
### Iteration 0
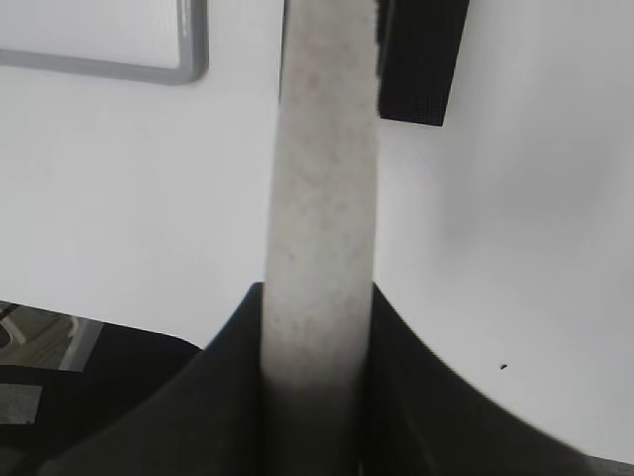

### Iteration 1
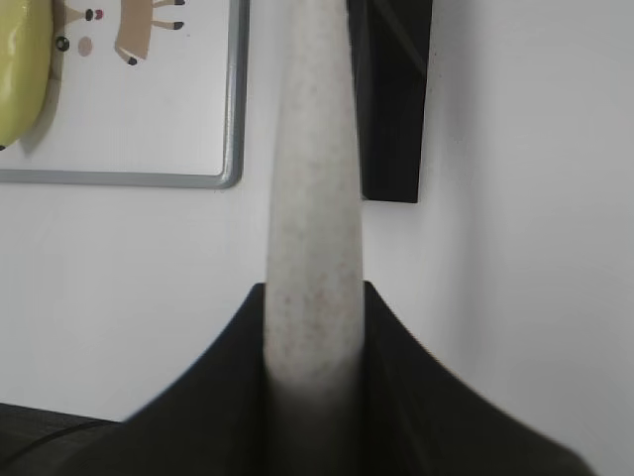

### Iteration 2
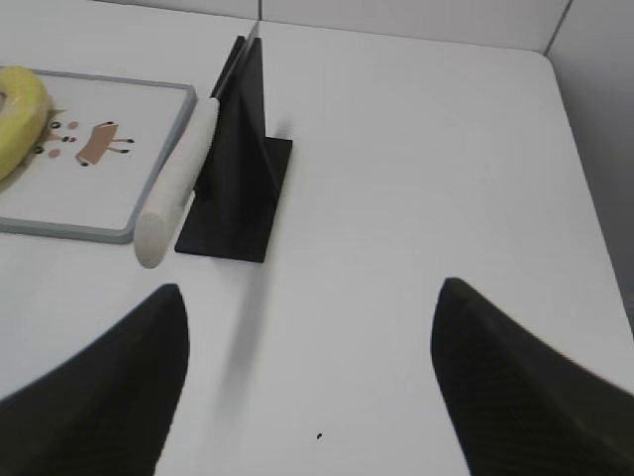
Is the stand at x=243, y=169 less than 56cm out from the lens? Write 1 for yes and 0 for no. 1
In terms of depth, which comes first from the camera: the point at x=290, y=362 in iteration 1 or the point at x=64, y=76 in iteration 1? Pretty sure it's the point at x=290, y=362 in iteration 1.
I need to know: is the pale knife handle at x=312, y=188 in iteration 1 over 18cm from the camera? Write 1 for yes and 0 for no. 0
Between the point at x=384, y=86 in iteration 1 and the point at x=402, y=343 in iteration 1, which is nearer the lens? The point at x=402, y=343 in iteration 1, I think.
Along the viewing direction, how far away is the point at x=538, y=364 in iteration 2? It's 8.2cm away.
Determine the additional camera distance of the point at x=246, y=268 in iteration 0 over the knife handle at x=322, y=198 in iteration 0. Roughly 19.0cm.
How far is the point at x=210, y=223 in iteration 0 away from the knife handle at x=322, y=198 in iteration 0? Around 19.1cm.
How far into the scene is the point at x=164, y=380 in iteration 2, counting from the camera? It's 10.4cm away.
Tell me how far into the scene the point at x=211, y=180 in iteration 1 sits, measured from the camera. Looks like 31.5cm.
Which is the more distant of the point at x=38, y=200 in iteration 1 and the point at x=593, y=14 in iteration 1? The point at x=38, y=200 in iteration 1 is farther.
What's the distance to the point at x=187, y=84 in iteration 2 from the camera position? Maybe 56.2cm.
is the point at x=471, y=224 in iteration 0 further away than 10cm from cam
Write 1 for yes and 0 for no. 1
